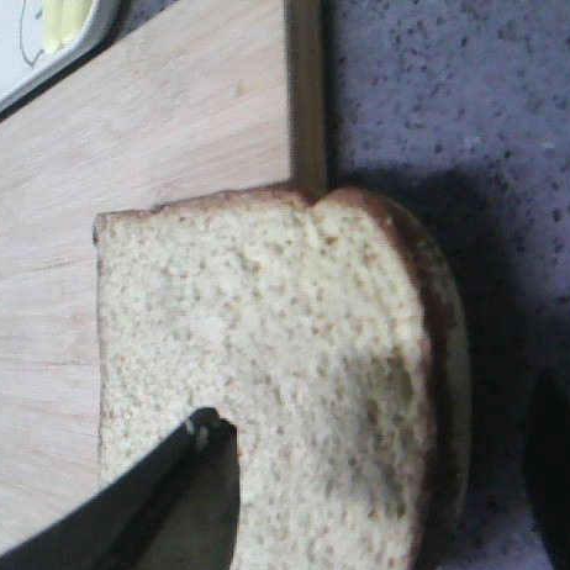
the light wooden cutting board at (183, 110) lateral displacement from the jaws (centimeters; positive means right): -6.9
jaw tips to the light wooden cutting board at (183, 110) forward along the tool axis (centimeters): 12.9
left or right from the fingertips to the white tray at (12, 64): left
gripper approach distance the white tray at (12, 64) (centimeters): 28.2
